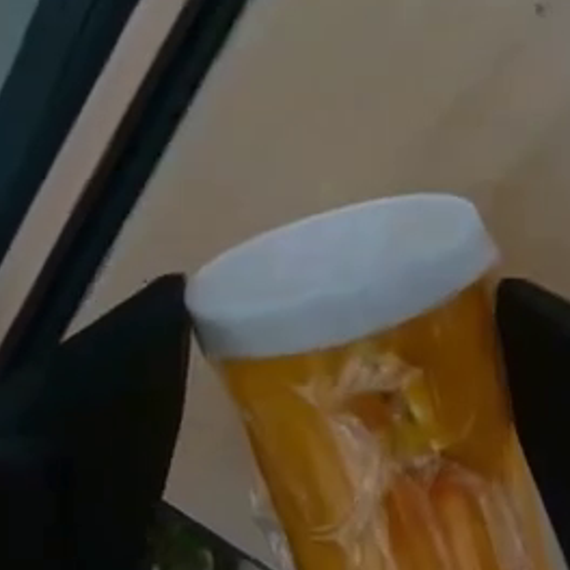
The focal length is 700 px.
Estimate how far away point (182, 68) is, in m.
0.268
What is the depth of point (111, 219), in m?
0.284
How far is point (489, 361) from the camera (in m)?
0.097
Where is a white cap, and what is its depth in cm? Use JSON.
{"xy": [363, 264], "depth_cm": 9.5}
